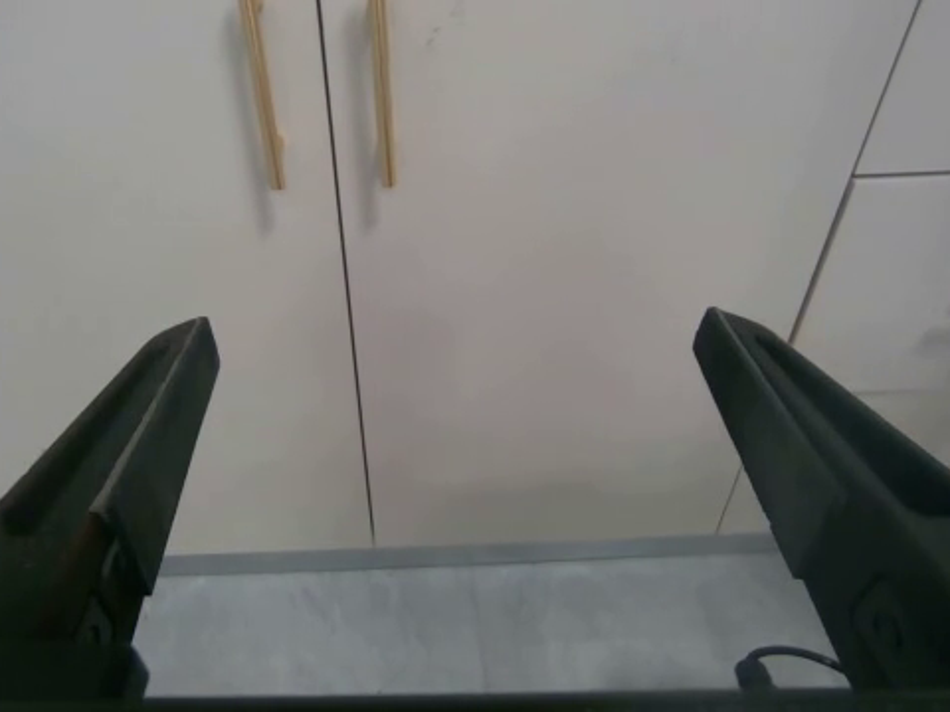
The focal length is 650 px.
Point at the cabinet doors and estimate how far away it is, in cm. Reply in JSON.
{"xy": [574, 295], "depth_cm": 56.2}
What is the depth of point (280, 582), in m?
0.842
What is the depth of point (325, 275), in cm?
54.7
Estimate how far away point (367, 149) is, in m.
0.485
